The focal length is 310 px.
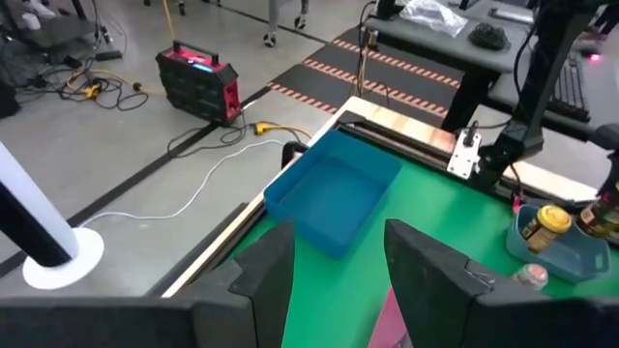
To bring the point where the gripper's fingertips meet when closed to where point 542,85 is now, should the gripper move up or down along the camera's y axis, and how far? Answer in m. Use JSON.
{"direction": "up", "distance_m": 0.179}

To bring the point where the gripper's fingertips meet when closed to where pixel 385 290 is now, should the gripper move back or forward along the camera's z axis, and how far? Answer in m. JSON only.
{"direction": "forward", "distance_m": 0.426}

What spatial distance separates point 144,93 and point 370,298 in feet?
7.88

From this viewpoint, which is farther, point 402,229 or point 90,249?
point 90,249

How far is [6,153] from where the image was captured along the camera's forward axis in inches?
39.39

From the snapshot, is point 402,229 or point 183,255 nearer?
point 402,229

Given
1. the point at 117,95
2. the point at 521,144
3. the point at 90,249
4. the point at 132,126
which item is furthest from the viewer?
the point at 117,95

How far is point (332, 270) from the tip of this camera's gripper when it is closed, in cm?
46.8

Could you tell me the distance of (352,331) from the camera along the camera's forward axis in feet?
1.59

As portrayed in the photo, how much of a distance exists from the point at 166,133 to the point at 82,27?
158.1 centimetres

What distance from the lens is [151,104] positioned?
7.329ft

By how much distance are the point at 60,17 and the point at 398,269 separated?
376.6 centimetres

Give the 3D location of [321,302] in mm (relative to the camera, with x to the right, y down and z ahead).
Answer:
(15, 205, 513)

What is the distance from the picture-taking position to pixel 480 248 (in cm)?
61.2

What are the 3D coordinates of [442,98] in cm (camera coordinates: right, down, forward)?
(108.8, -66.0, 261.1)

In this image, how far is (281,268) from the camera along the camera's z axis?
0.08 m

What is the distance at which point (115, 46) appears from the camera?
2.76m

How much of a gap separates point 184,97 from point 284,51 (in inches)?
49.22

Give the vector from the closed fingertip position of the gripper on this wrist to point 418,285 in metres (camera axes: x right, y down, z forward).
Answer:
(0.017, 0.008, -0.031)

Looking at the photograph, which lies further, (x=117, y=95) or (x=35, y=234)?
(x=117, y=95)

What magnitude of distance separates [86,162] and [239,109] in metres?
0.96

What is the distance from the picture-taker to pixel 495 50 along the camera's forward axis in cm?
92.2

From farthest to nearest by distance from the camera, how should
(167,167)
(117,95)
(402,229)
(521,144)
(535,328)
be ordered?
(117,95)
(167,167)
(521,144)
(402,229)
(535,328)

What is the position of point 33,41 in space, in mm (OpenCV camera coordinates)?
(-2205, -1075, 2456)

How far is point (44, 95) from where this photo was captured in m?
2.21

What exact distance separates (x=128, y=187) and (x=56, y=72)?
1.46 metres

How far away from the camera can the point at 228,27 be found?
3.25 meters
